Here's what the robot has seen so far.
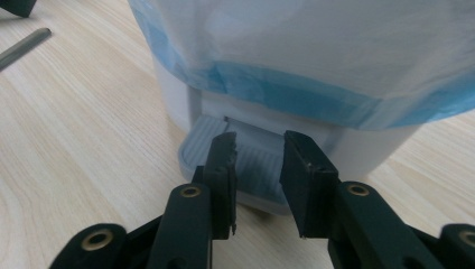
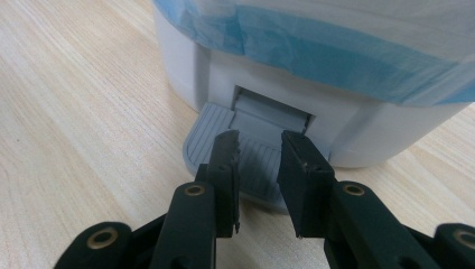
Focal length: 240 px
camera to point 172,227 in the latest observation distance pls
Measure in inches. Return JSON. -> {"result_in": 2.1}
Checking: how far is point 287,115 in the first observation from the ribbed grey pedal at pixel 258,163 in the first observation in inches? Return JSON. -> {"result_in": 1.0}
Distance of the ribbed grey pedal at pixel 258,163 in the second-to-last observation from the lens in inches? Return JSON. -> {"result_in": 3.9}
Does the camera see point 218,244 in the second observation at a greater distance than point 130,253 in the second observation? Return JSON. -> {"result": true}
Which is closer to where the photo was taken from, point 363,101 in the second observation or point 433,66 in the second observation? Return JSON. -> {"result": "point 433,66 in the second observation"}
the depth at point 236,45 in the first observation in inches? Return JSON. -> {"result_in": 3.0}
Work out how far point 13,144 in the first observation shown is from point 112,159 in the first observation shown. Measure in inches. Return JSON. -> {"result_in": 2.4}
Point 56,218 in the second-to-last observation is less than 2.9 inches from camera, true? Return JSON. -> {"result": false}
